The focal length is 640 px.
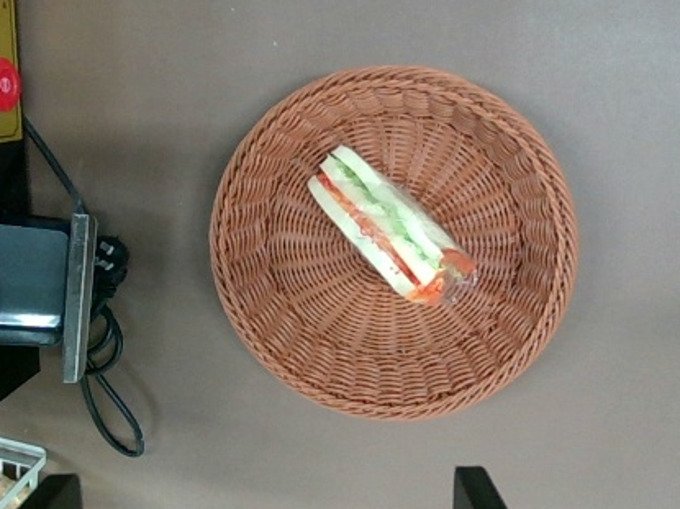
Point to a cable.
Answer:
(102, 388)

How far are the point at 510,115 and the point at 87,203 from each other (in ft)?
1.265

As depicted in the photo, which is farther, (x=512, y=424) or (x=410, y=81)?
(x=512, y=424)

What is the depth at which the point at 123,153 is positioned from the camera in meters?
0.576

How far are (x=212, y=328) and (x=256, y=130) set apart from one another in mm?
212

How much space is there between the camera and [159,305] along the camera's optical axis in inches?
24.11

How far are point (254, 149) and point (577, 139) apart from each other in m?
0.262

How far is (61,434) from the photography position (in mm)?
670

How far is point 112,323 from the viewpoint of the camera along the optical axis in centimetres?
61.7

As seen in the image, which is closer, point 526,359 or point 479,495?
point 479,495

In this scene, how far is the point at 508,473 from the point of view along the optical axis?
609mm

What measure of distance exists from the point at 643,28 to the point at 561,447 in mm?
375

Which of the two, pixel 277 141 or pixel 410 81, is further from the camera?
pixel 277 141

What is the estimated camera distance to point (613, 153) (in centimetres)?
51.7

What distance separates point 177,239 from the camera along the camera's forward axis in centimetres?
59.1

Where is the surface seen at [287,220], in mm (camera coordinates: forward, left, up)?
(554, 45, 30)

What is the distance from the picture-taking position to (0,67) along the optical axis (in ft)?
1.683

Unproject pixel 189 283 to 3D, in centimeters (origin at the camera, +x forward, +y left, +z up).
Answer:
(60.1, 14.2, -2.8)
